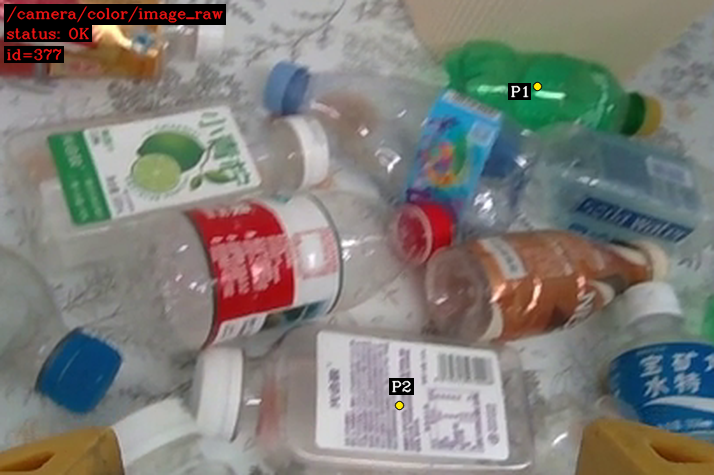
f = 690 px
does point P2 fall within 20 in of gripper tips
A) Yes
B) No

A) Yes

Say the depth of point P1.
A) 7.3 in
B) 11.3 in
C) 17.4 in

C) 17.4 in

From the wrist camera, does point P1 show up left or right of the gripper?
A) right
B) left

A) right

